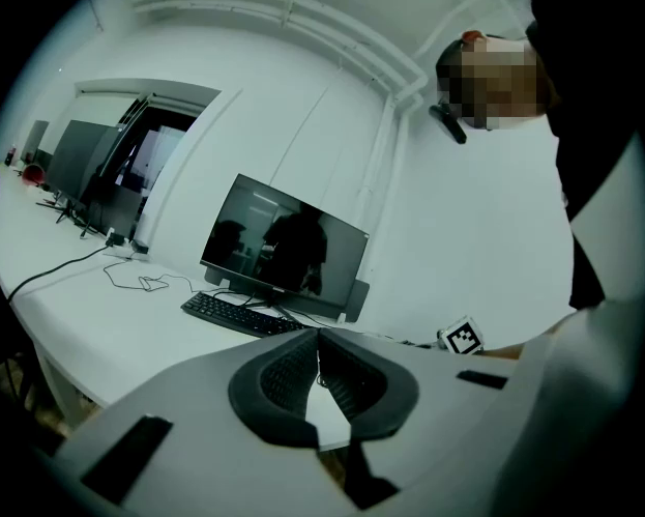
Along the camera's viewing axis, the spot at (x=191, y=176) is 583mm out.
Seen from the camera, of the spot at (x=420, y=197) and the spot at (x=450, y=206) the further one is the spot at (x=420, y=197).
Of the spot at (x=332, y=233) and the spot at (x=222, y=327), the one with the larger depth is the spot at (x=332, y=233).
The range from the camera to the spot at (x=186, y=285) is 479mm.
